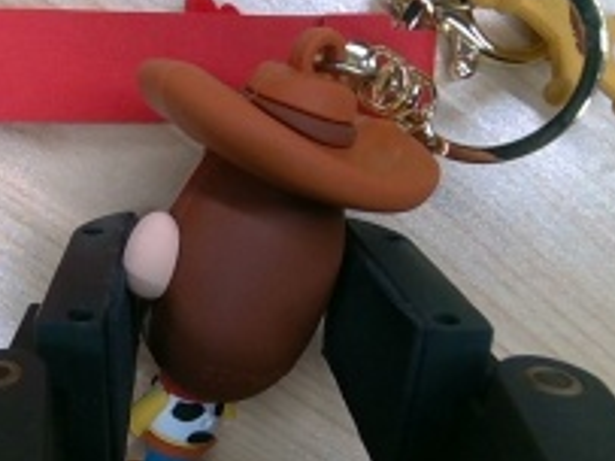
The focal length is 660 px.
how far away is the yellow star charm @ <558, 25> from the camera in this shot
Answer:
Depth: 4.3 inches.
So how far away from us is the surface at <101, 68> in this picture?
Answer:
Somewhere near 3.7 inches.
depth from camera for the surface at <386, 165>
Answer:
Around 2.9 inches.
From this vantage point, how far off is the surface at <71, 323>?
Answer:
I'd say 2.5 inches.
